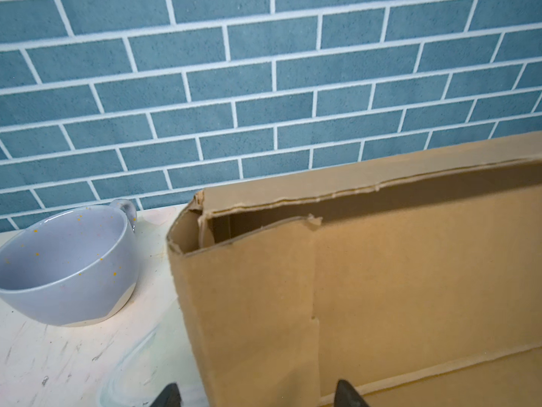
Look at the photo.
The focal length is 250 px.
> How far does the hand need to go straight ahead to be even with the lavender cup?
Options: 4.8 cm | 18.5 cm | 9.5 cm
18.5 cm
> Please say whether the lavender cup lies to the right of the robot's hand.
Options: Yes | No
No
